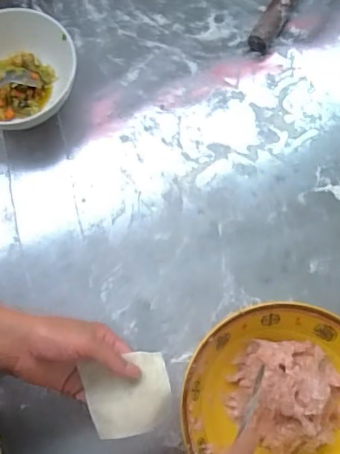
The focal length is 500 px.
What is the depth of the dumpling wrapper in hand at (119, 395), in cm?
45.4
